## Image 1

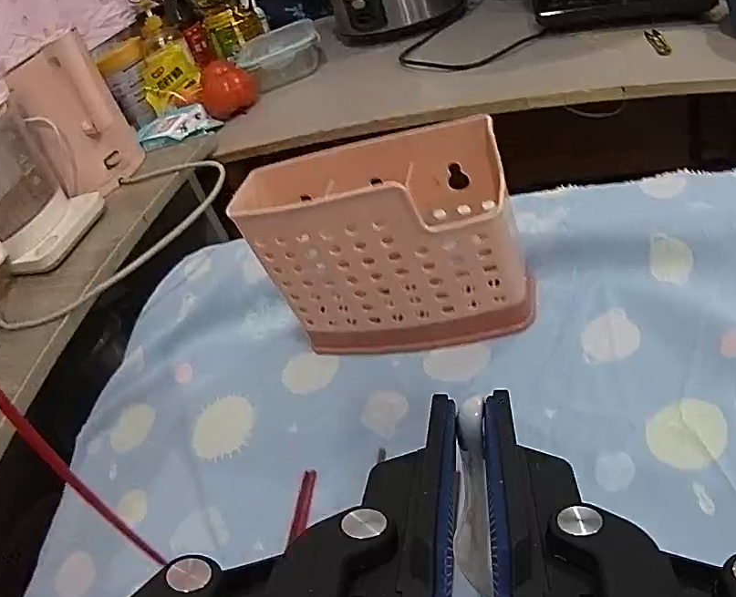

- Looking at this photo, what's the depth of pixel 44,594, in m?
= 0.370
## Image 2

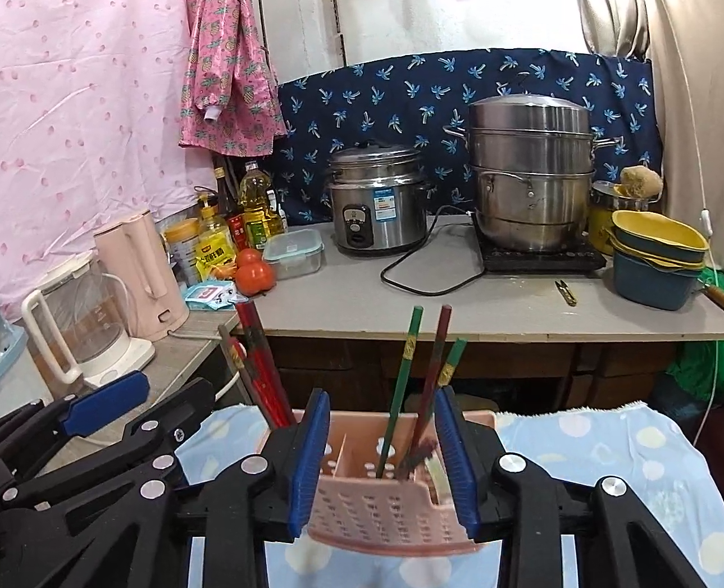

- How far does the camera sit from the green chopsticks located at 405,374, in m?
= 0.255
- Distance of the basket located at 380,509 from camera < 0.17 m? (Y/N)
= N
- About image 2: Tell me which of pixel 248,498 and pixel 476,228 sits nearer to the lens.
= pixel 248,498
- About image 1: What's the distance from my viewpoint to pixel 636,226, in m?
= 0.400
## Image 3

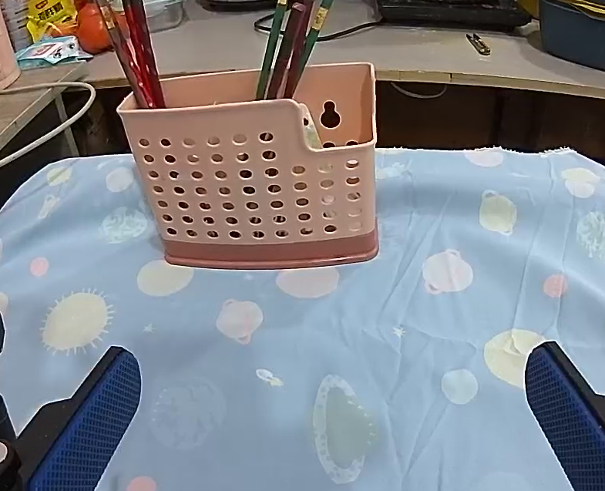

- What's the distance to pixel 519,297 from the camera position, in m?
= 0.342
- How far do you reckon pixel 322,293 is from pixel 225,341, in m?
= 0.084
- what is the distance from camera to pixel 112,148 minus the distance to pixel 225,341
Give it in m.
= 0.570
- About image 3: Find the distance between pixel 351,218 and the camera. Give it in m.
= 0.370
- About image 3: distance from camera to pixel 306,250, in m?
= 0.389
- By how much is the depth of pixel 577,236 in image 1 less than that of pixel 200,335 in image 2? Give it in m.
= 0.178
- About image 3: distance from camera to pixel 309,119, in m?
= 0.355
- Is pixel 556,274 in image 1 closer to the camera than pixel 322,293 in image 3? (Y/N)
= N
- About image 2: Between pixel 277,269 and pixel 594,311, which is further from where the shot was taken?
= pixel 277,269
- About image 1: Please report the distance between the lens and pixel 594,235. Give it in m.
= 0.417
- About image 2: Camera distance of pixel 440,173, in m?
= 1.024
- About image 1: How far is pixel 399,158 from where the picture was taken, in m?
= 0.393
